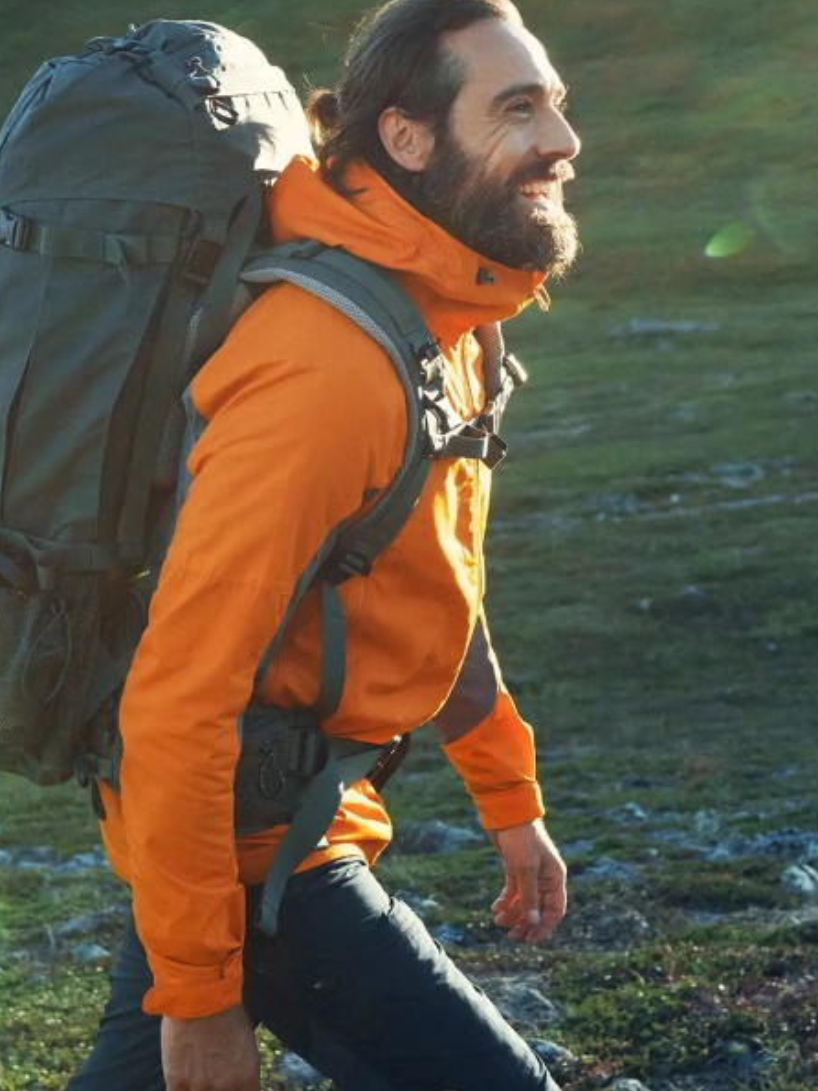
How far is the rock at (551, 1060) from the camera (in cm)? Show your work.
Opposite edges: (528, 1040), (561, 1075)
Actual span ≈ 19.8 cm
Span in pixels = √((561 - 528)² + (1075 - 1040)²) = 48 px
Focal length ≈ 2040 px
Depth = focal length · actual span / span in pixels = 2040 · 19.8 / 48 = 841.5 cm
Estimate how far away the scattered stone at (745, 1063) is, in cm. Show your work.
Opposite edges: (719, 1057), (773, 1058)
Actual span ≈ 22.1 cm
Span in pixels = √((773 - 719)² + (1058 - 1057)²) = 54 px
Depth = focal length · actual span / span in pixels = 2040 · 22.1 / 54 = 834.9 cm
